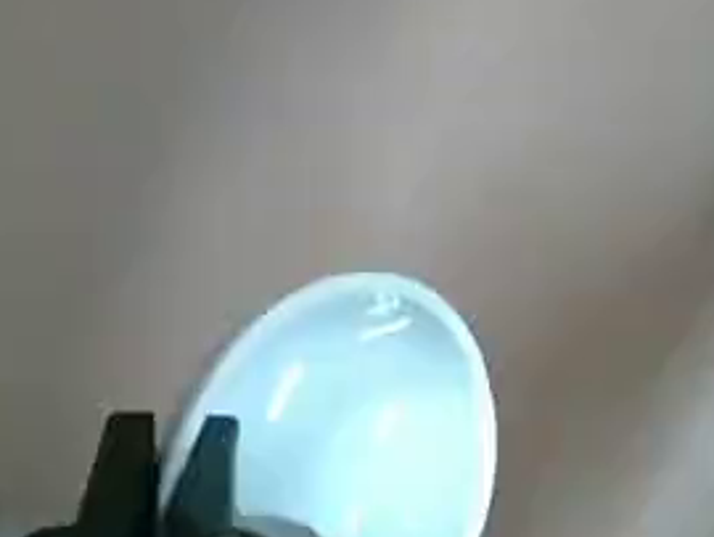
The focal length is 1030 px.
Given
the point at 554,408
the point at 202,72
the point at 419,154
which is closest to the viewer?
the point at 202,72

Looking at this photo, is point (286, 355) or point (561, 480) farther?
point (561, 480)

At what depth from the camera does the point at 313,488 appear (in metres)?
0.17

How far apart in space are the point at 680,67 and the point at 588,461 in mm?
248

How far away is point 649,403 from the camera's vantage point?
64.6cm

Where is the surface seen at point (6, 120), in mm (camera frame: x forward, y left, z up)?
(371, 132, 55)

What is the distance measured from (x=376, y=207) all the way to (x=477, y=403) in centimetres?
30.1

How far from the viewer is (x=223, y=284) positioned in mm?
457

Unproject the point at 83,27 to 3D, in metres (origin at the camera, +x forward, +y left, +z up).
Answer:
(0.367, 0.102, 0.089)

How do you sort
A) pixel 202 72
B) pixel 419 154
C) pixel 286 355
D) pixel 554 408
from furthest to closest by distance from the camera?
pixel 554 408 → pixel 419 154 → pixel 202 72 → pixel 286 355

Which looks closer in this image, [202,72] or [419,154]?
[202,72]

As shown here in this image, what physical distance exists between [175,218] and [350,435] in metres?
0.27

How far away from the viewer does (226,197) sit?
1.423ft

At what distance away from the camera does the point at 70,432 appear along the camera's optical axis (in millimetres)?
458

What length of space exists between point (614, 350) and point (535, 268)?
3.68 inches

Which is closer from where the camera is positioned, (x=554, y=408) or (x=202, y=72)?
(x=202, y=72)

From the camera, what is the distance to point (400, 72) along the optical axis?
0.44 meters

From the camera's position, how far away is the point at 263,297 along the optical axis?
47.1cm

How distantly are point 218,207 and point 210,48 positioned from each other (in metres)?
0.07

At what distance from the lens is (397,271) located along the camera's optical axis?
501 mm

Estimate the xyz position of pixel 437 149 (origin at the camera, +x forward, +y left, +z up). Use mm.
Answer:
(475, -36, 55)

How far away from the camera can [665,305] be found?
23.89 inches

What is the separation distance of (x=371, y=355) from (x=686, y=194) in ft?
1.44
